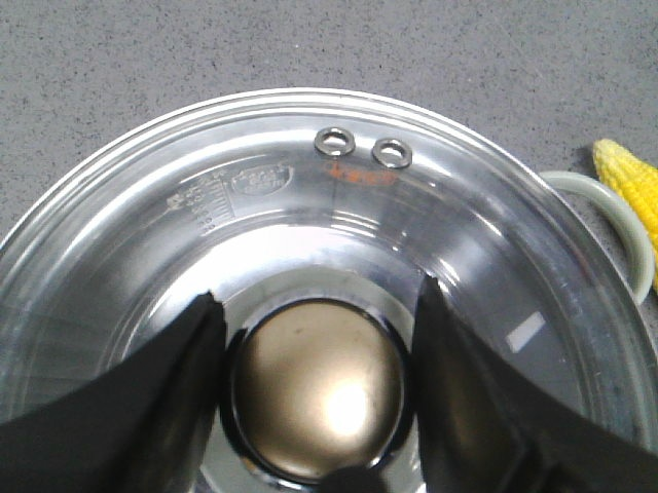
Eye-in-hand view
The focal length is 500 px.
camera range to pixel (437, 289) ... 0.120 m
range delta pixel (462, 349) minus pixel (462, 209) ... -0.114 m
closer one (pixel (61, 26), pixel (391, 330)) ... Pixel (391, 330)
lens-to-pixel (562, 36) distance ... 0.411 m
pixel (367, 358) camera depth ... 0.111 m
